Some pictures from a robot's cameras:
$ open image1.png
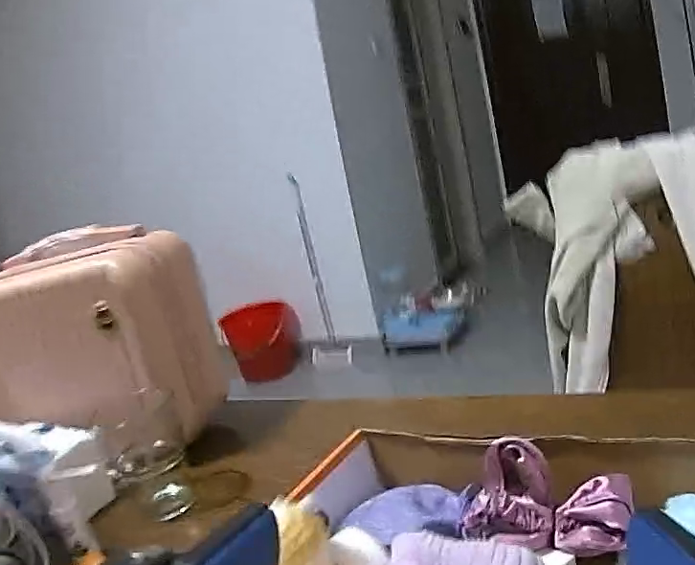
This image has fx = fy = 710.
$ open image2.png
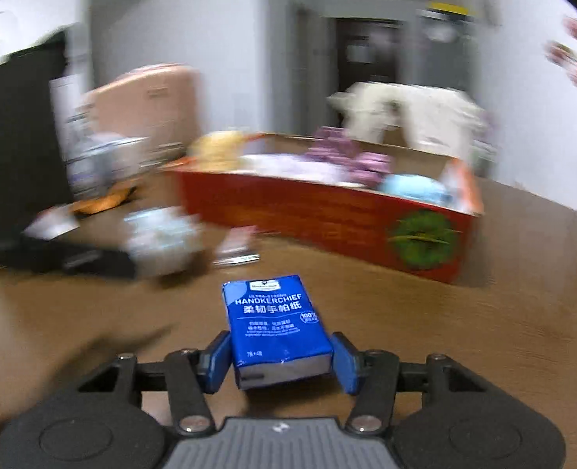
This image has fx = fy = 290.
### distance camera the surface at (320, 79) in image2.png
3.99 m.

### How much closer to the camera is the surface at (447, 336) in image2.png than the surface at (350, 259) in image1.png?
2.85 m.

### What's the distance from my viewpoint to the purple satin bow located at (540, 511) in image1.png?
0.43 m.

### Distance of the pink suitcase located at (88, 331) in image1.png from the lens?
0.70 m.

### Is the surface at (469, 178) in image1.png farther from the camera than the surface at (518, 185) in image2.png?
Yep.

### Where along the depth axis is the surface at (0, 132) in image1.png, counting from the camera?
3.70 m.

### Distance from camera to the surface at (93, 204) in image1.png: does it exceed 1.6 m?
Yep.

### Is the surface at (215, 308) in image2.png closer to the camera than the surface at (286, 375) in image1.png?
Yep.

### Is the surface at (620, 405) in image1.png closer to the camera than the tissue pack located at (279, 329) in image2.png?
Nope.

